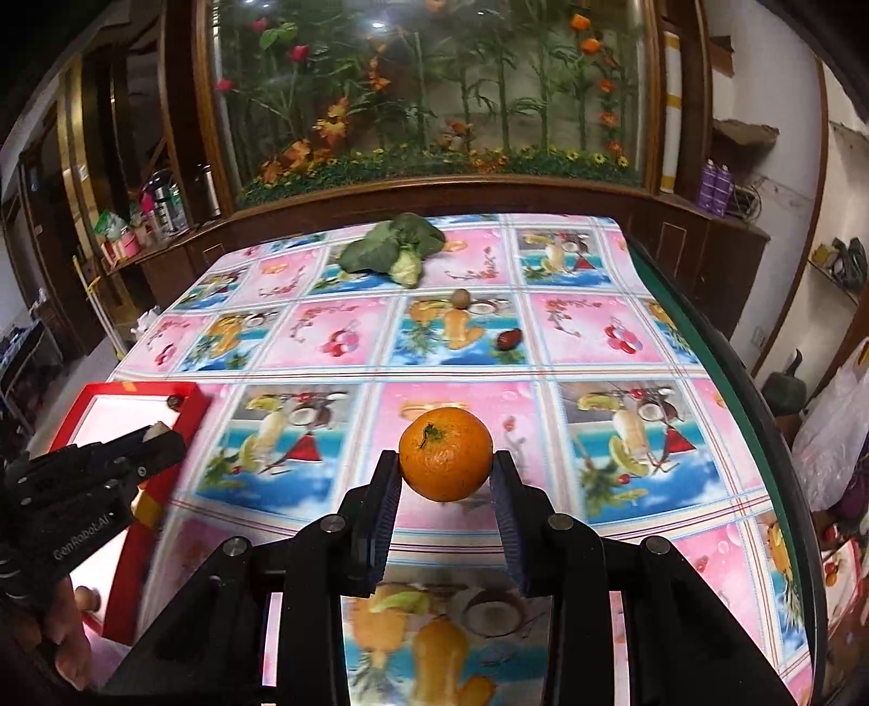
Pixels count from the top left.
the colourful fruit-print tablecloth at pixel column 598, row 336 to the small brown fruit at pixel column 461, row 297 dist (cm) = 15
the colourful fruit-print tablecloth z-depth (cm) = 32
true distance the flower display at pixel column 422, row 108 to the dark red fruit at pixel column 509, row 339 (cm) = 116
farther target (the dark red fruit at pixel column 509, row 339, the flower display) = flower display
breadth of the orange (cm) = 3
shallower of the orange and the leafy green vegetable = orange
